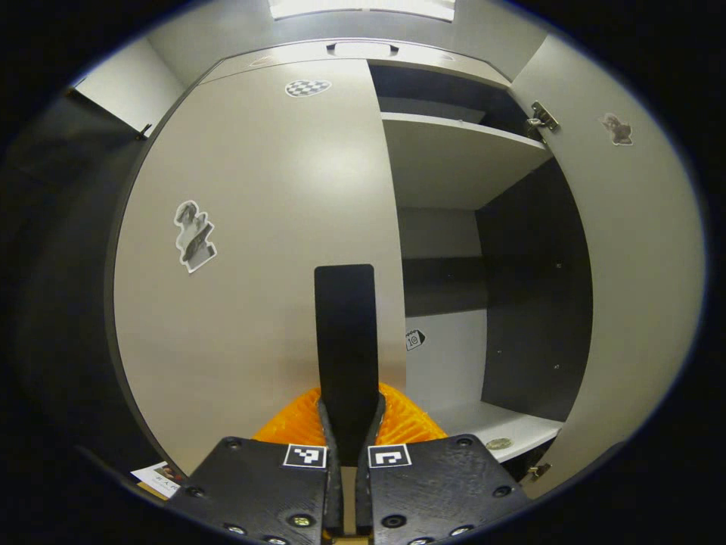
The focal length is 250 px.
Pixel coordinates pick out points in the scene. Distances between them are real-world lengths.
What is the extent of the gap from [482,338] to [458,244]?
0.23 m

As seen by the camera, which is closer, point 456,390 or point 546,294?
point 546,294

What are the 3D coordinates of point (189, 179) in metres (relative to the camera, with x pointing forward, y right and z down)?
(0.143, -0.138, -0.086)

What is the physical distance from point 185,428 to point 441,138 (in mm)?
386

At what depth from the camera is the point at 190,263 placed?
13.5 centimetres

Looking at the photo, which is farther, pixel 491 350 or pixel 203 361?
pixel 491 350

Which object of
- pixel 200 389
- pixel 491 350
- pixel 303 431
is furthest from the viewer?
pixel 491 350

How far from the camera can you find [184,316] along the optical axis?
0.423 feet

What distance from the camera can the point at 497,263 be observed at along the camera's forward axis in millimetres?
400

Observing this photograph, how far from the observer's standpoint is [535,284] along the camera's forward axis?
293mm

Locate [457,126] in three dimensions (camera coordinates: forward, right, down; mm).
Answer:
(182, 93, -161)

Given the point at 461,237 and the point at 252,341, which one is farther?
the point at 461,237

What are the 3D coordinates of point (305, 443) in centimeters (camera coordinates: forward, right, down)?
(7.3, -2.3, 7.9)

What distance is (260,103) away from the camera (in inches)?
6.28

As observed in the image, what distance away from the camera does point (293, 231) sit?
0.464ft

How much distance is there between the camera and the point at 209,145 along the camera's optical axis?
149 mm

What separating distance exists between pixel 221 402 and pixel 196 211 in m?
0.15

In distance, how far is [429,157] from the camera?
0.25 metres

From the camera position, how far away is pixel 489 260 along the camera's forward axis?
0.42 meters

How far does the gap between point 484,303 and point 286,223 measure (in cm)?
43.5

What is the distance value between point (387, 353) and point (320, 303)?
56 mm

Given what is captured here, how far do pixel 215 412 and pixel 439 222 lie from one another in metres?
0.47

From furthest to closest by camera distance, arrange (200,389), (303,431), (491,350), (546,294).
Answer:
1. (491,350)
2. (546,294)
3. (200,389)
4. (303,431)
